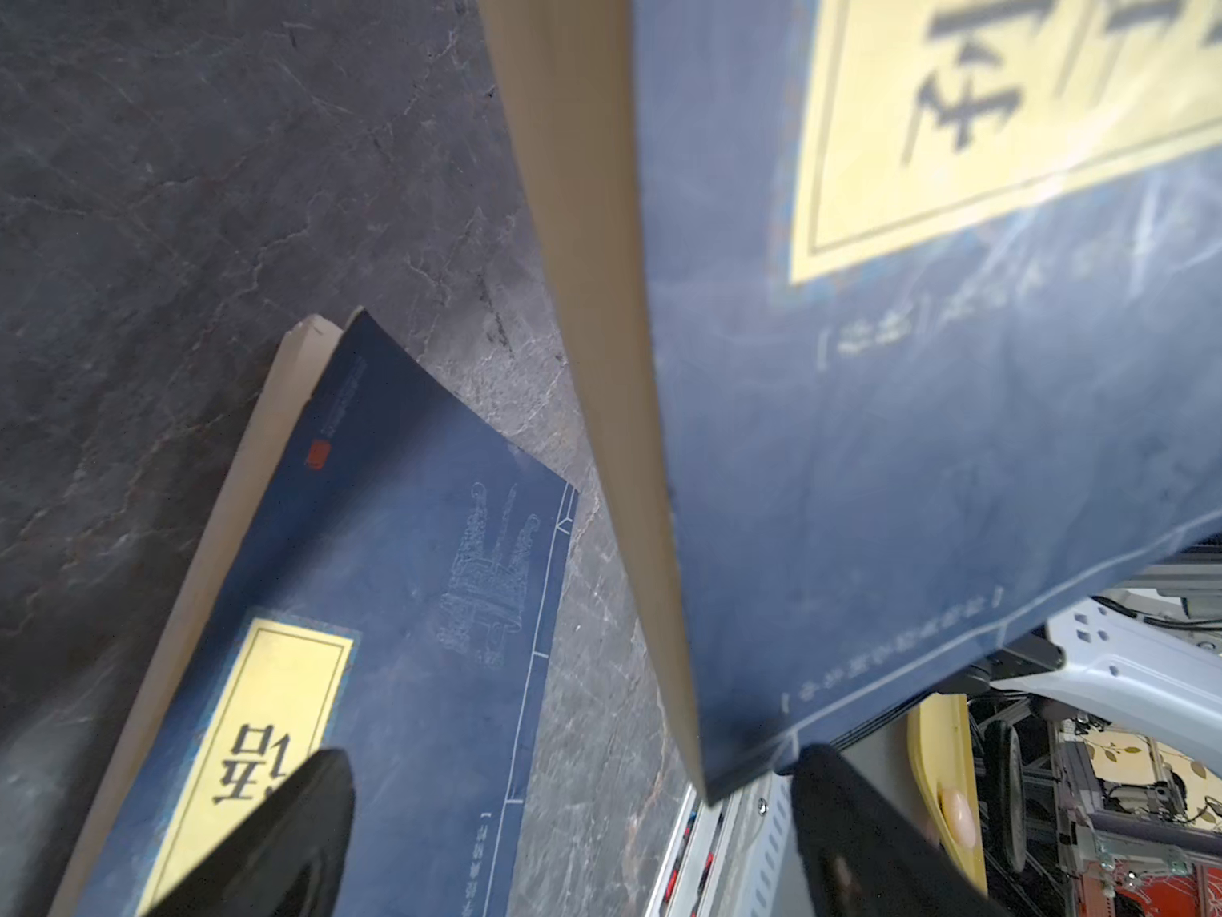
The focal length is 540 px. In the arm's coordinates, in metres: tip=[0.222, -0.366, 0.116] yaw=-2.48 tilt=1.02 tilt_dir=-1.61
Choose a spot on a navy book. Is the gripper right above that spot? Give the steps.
Navy book: at (380, 622)
Spot straight below the gripper: (336, 723)
Gap right in the picture ≈ 0.010 m
Gap up in the picture ≈ 0.025 m
Picture right, in the arm's axes = (cos(yaw), sin(yaw)) = (cos(-2.48), sin(-2.48)) = (-0.789, -0.614)
Picture up, in the arm's axes = (-sin(yaw), cos(yaw)) = (0.614, -0.789)
Move = gap right × picture right + gap up × picture up = 0.010 × (-0.789, -0.614) + 0.025 × (0.614, -0.789) = (0.007, -0.026) m
Target = tip + move = (0.222, -0.366) + (0.007, -0.026) = (0.229, -0.392) m
Distance to move = √(0.007² + (-0.026)²) = 0.027 m
Lined up (within 0.02 m)? 0.027 ≥ 0.02, so no
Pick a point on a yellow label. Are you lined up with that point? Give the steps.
Yellow label: at (973, 108)
Spot straight below the gripper: (336, 723)
Gap right in the picture ≈ -0.019 m (as if seen from straight overhead; perspective puts the point's pixel right of the landing spot)
Gap up in the picture ≈ 0.068 m
Picture right, in the arm's axes = (cos(yaw), sin(yaw)) = (cos(-2.48), sin(-2.48)) = (-0.789, -0.614)
Picture up, in the arm's axes = (-sin(yaw), cos(yaw)) = (0.614, -0.789)
Move = gap right × picture right + gap up × picture up = -0.019 × (-0.789, -0.614) + 0.068 × (0.614, -0.789) = (0.057, -0.042) m
Target = tip + move = (0.222, -0.366) + (0.057, -0.042) = (0.279, -0.408) m
Distance to move = √(0.057² + (-0.042)²) = 0.071 m
Lined up (within 0.02 m)? 0.071 ≥ 0.02, so no
